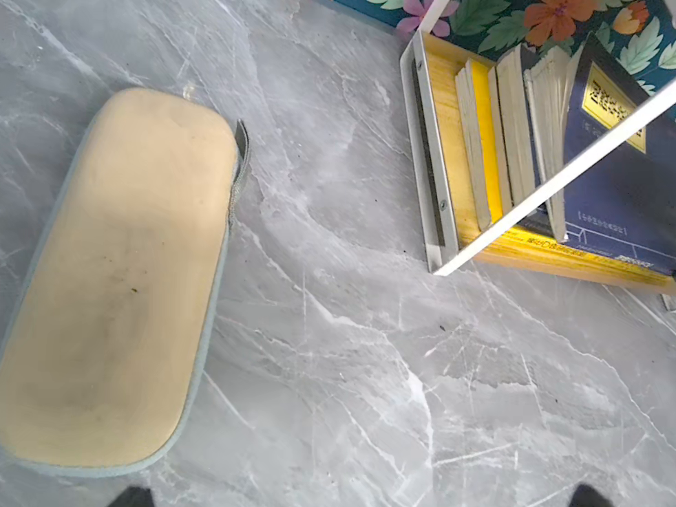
<question>Let me know the length of the beige oblong case @ (103, 355). I need it in cm.</question>
<answer>17.0 cm</answer>
<question>For this photo, is the navy book @ (635, 208) or the beige oblong case @ (103, 355) closer to the camera?</question>
<answer>The beige oblong case</answer>
<question>what is distance of the pale yellow label @ (608, 105) to the camera
I need it in cm.</question>
<answer>33.2 cm</answer>
